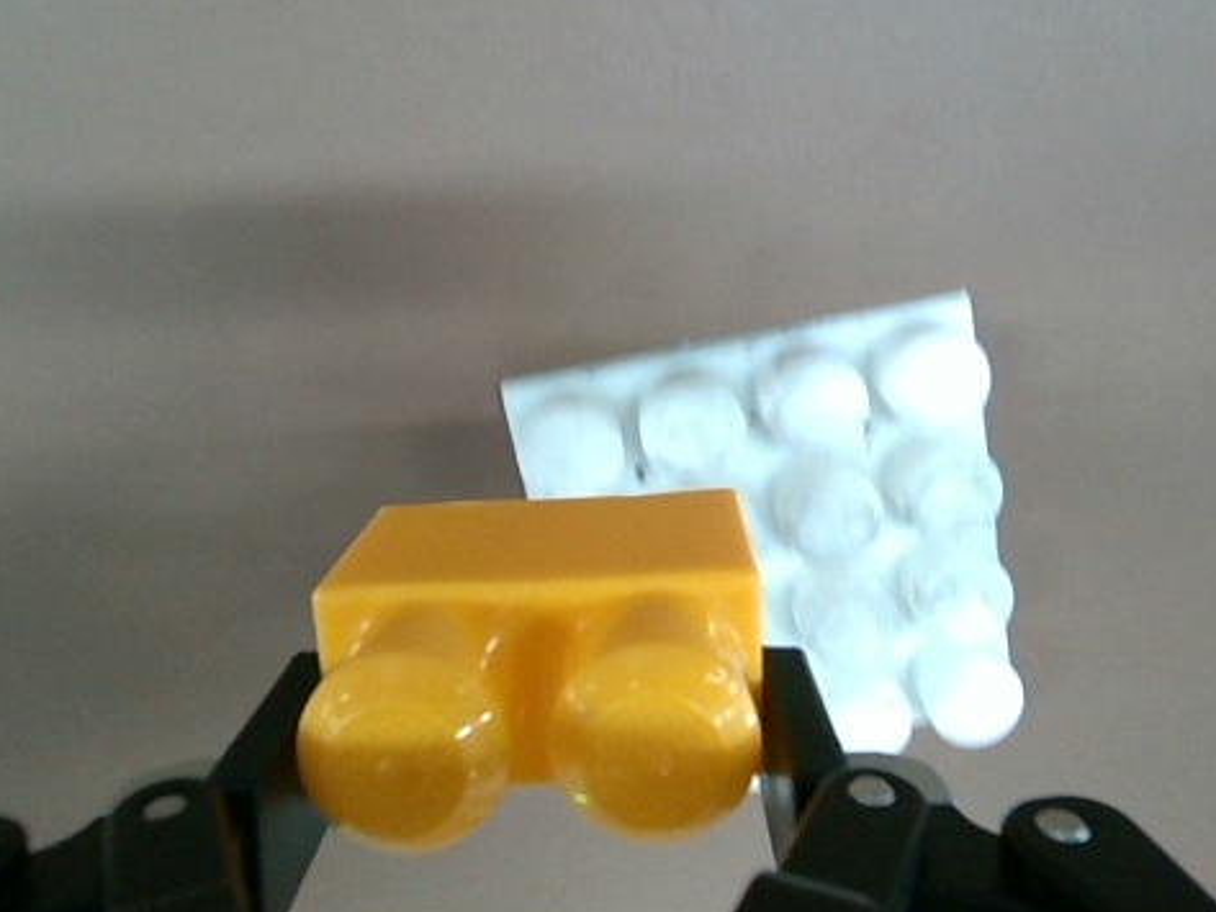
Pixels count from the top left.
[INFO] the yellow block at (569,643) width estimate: 6 centimeters.
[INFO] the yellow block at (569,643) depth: 13 centimeters.
